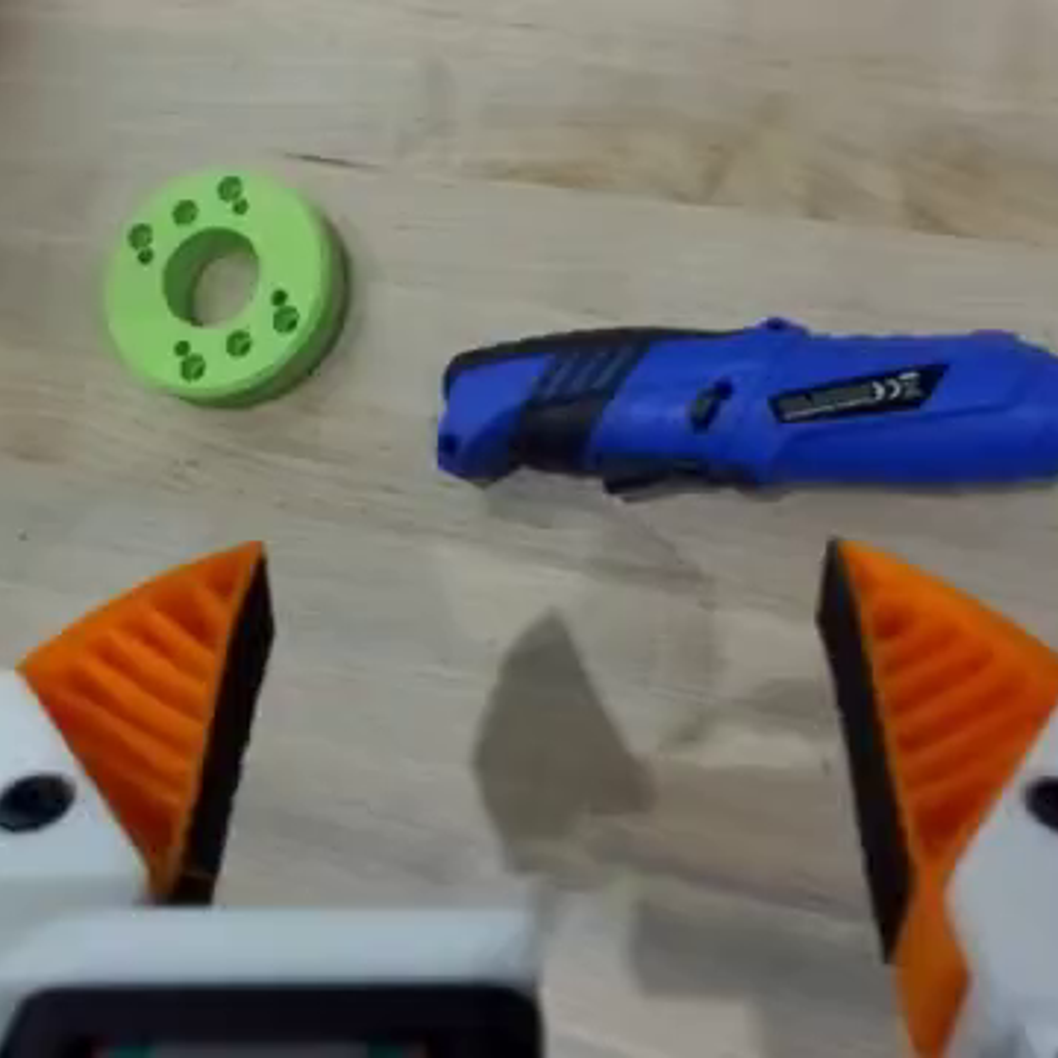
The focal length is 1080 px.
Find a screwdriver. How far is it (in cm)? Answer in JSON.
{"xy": [774, 404], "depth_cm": 32.0}
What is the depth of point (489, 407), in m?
0.344
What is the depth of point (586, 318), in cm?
38.1
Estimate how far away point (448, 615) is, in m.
0.372
